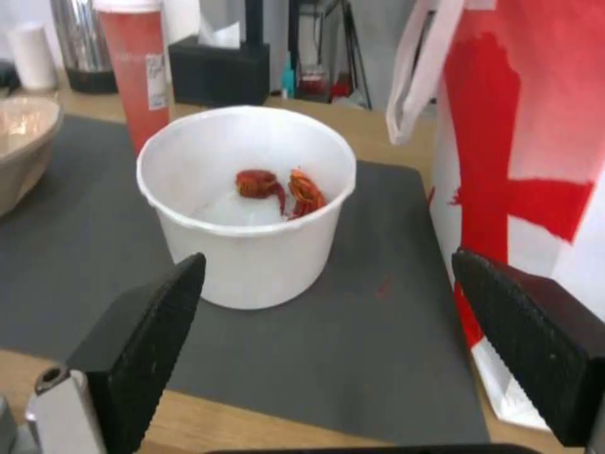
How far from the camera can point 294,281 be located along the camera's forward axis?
30.8cm

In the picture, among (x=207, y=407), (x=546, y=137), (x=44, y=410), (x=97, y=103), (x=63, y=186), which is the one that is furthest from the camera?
(x=97, y=103)

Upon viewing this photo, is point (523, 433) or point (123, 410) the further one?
point (523, 433)

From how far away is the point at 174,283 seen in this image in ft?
0.318

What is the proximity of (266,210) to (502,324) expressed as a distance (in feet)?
1.175

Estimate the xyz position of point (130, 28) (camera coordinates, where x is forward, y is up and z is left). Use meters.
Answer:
(0.406, 0.201, 0.235)

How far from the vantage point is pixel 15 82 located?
698mm

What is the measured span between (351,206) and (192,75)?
0.456 metres

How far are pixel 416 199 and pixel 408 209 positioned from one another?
0.032 m

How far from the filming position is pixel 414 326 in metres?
0.314

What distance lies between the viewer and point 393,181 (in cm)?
51.5

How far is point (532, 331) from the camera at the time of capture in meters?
0.084

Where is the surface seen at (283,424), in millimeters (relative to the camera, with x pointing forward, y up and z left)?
(243, -117, 17)

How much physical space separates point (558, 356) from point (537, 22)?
0.592 ft

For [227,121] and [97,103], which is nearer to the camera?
[227,121]

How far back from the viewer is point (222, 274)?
279mm

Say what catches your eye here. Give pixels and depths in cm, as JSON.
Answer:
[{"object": "white bowl", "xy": [247, 202], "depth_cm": 44.4}, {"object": "grey mat", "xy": [378, 353], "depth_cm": 29.1}]

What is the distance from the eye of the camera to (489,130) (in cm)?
22.7
